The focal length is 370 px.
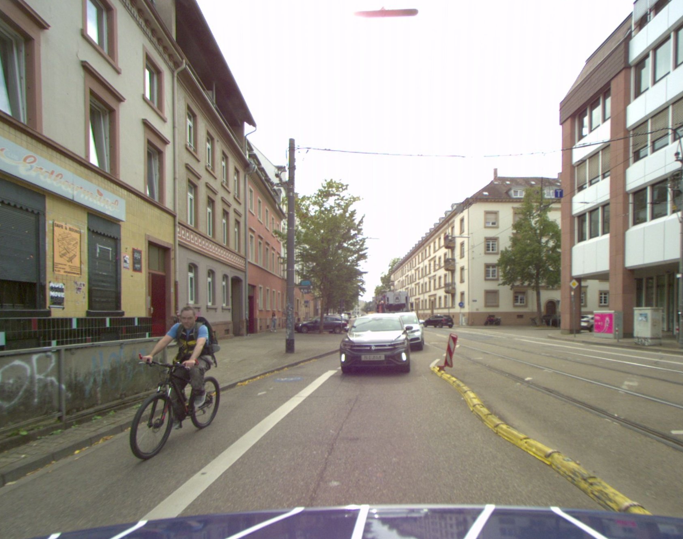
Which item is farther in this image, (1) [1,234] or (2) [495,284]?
(2) [495,284]

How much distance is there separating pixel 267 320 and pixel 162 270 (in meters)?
16.4

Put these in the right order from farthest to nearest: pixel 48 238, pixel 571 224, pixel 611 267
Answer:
pixel 571 224 → pixel 611 267 → pixel 48 238

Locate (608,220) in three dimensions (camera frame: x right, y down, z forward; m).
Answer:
(18.29, -3.31, 24.75)

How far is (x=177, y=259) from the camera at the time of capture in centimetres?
1500

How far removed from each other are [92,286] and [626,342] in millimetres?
22211

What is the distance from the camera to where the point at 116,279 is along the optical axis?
11310 millimetres

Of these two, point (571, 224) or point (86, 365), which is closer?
point (86, 365)

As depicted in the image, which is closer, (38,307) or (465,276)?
(38,307)

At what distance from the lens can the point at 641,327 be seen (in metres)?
15.3

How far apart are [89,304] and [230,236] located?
39.6 ft

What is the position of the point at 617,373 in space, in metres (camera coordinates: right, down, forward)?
(7.39, 2.77, 9.13)

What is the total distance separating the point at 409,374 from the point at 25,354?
8439mm

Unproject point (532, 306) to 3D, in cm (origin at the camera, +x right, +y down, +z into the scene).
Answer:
(2310, 455, 4295)

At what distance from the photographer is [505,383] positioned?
7871 millimetres

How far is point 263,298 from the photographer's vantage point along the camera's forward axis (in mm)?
29443

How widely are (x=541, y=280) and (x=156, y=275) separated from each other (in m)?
42.5

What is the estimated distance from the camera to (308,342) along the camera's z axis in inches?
826

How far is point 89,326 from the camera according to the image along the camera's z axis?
9855 mm

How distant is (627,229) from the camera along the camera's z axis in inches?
762

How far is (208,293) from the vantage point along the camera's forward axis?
60.4 feet

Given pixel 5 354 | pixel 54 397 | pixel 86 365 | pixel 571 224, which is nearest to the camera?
pixel 54 397

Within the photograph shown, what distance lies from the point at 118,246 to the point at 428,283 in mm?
62976
